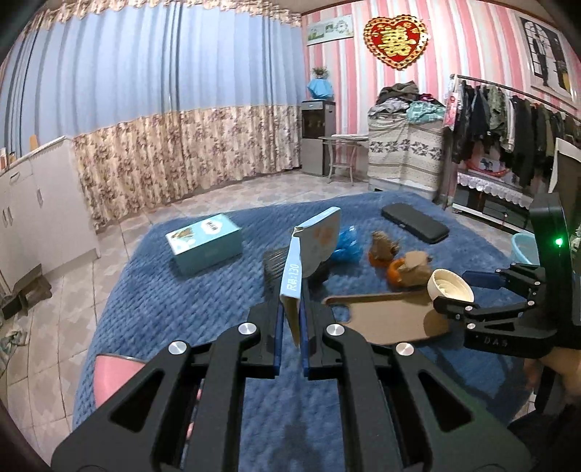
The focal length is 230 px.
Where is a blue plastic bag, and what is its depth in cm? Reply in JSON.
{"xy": [349, 251], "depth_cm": 30.5}
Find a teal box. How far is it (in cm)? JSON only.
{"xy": [200, 244], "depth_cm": 30.5}
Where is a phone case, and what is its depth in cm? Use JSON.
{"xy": [404, 215], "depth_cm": 43.9}
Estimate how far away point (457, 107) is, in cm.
130.0
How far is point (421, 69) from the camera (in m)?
1.68
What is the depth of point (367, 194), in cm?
55.2
